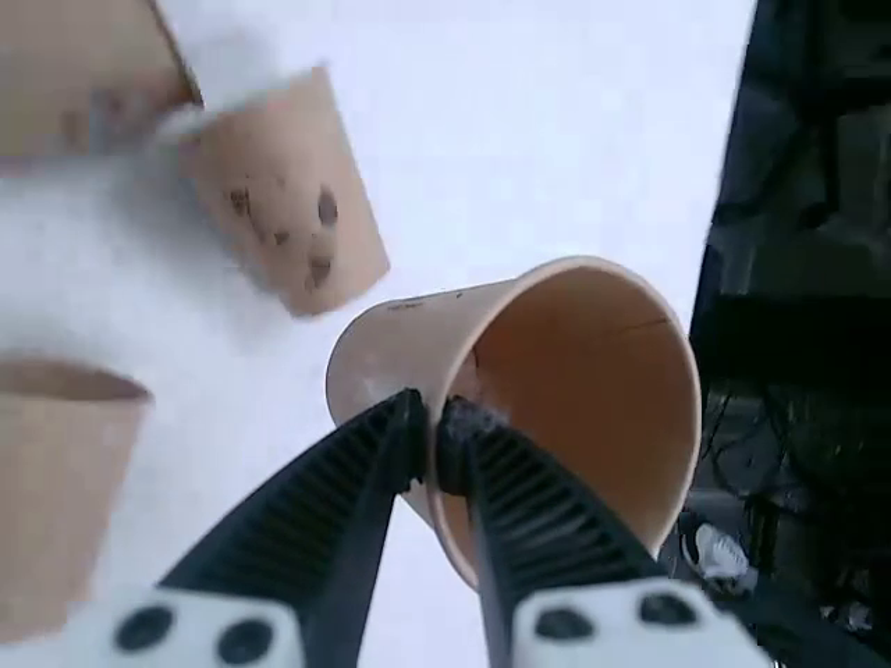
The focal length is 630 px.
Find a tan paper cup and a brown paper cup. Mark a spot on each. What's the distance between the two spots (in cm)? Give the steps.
Tan paper cup: pixel (614, 368), depth ≈ 19.2 cm
Brown paper cup: pixel (53, 504), depth ≈ 21.3 cm
Offset across the image ≈ 19.1 cm
Depth offset = 21.3 - 19.2 = 2.1 cm
Straight-line distance = sqrt(offset across the image^2 + depth offset^2) = sqrt(19.1^2 + 2.1^2) = 19.2 cm
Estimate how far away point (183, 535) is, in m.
0.296
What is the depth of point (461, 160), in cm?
35.0
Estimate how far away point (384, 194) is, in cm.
33.1
